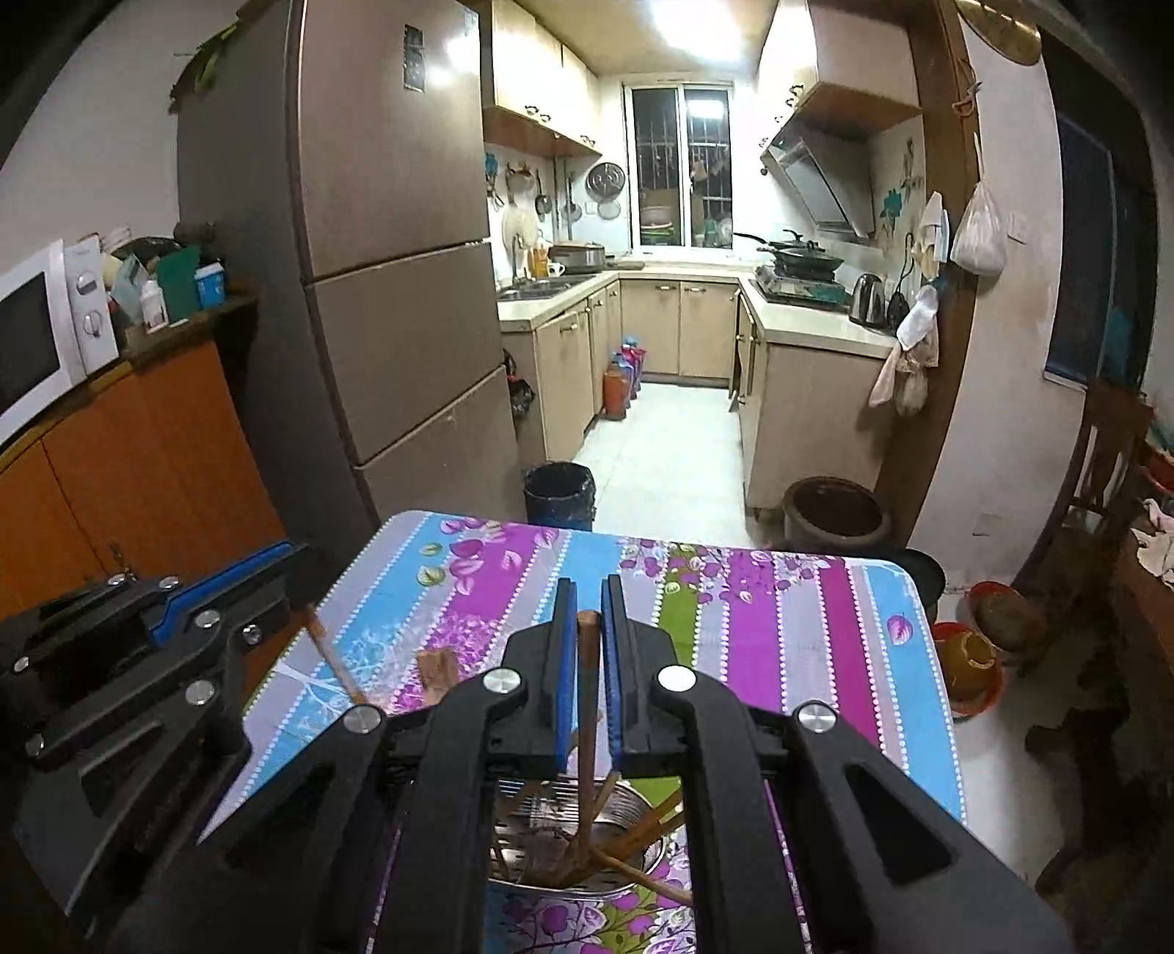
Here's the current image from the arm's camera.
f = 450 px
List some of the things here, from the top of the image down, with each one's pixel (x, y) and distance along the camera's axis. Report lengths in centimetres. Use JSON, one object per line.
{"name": "brown refrigerator", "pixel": [333, 154], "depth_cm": 50.6}
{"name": "range hood", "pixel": [830, 175], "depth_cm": 138.1}
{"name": "electric kettle", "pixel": [868, 308], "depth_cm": 140.5}
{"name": "black trash bin", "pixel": [560, 495], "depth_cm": 171.5}
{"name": "black trash bin", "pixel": [823, 514], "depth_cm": 146.4}

